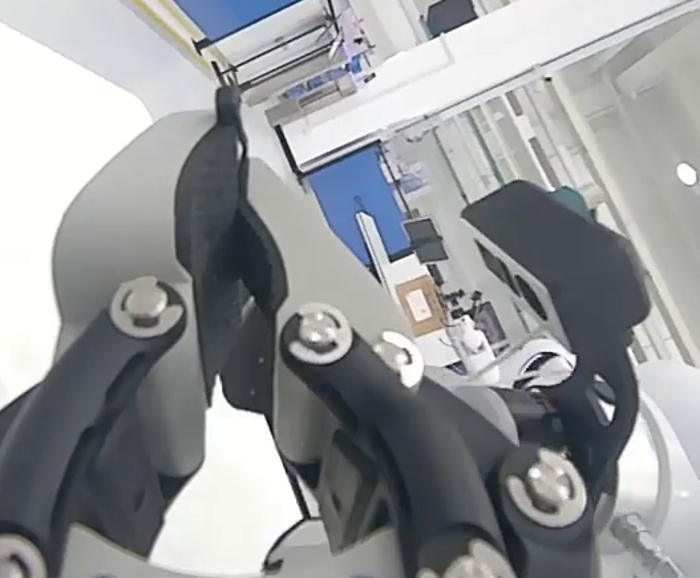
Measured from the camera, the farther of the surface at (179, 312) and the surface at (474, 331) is the surface at (474, 331).
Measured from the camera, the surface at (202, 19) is three hundred eighty-six centimetres away.
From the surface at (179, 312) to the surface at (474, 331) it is two hundred fifty-six centimetres.
